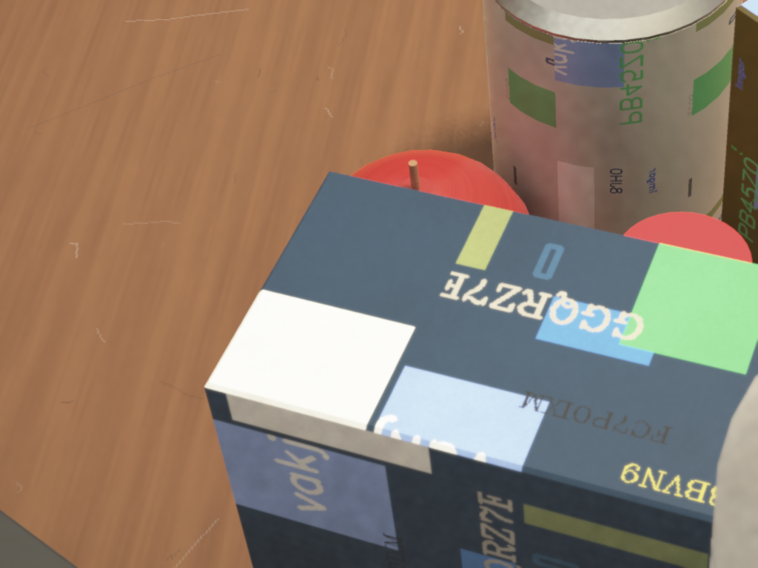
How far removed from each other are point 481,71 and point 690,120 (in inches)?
5.54

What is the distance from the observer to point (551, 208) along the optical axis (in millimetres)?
531

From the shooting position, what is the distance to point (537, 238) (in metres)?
0.346

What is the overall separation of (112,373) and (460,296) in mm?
238

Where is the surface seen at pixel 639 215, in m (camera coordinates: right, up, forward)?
(0.077, 0.020, 0.525)

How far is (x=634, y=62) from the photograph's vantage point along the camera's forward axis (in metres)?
0.480

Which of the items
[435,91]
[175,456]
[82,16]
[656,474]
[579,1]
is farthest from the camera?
[82,16]

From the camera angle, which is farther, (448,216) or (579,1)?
(579,1)

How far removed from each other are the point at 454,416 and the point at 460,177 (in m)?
0.197

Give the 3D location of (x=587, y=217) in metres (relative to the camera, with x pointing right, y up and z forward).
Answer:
(0.062, 0.020, 0.527)

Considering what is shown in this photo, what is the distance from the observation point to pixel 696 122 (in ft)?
1.659

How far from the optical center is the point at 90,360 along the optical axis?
0.557 meters

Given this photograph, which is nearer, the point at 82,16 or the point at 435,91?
the point at 435,91

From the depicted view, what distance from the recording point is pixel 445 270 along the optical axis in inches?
13.48

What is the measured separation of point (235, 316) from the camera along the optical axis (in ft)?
1.848

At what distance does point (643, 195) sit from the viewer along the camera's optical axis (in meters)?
0.519

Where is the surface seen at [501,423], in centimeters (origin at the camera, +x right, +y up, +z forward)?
(2.2, -2.5, 31.6)

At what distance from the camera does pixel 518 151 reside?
52.5 cm

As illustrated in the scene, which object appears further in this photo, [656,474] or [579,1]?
[579,1]

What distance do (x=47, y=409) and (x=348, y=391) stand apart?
0.242m

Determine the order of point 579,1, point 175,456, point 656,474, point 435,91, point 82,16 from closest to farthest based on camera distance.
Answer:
point 656,474 < point 579,1 < point 175,456 < point 435,91 < point 82,16

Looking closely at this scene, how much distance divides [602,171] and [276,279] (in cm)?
18.9

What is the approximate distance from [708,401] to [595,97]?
19.0 centimetres
